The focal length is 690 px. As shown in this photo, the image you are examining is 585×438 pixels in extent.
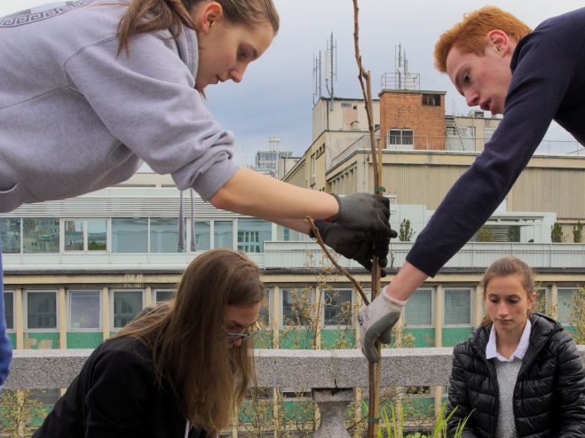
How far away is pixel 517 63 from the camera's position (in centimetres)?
170

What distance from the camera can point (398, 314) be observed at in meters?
1.57

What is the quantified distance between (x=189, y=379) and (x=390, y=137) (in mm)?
37574

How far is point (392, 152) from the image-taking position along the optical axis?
3405cm

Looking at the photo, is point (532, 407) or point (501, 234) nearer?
point (532, 407)

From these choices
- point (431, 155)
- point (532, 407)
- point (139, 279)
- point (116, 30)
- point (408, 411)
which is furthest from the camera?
point (431, 155)

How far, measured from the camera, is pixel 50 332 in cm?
2438

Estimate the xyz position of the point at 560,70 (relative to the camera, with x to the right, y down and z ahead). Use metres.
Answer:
(0.61, -0.34, 1.54)

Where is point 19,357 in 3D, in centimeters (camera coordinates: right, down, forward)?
(-133, 68, 345)

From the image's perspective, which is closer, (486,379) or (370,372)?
(370,372)

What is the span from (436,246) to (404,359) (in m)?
1.89

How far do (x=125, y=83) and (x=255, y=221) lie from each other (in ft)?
77.8

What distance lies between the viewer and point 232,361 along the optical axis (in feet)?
6.57

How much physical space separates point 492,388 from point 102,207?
2389 centimetres

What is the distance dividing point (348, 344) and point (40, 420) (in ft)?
15.0

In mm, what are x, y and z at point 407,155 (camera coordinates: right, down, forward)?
(5741, -3145, 34183)

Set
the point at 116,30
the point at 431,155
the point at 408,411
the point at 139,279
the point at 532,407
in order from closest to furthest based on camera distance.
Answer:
1. the point at 116,30
2. the point at 532,407
3. the point at 408,411
4. the point at 139,279
5. the point at 431,155

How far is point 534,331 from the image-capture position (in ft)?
9.02

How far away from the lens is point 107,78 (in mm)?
1503

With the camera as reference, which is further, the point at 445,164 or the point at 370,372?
the point at 445,164

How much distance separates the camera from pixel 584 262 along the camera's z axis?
999 inches

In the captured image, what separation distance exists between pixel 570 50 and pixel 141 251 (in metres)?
24.5

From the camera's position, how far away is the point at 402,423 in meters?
2.81
